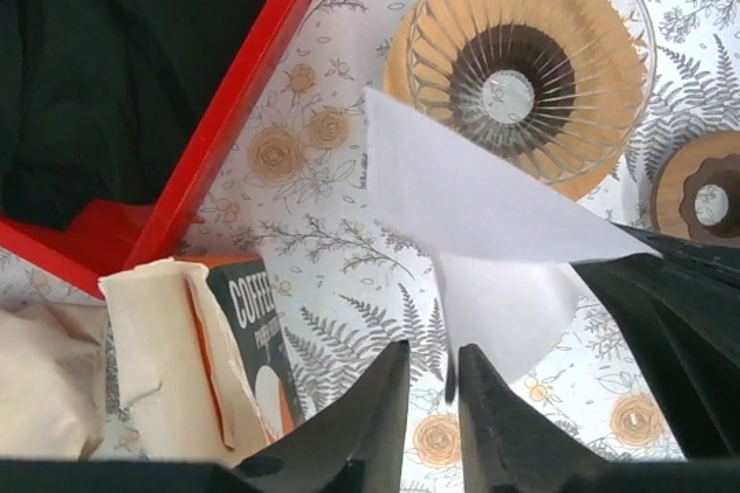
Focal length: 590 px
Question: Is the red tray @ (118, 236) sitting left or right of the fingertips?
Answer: Left.

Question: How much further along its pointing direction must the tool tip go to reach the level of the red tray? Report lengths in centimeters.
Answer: Around 20.4 cm.

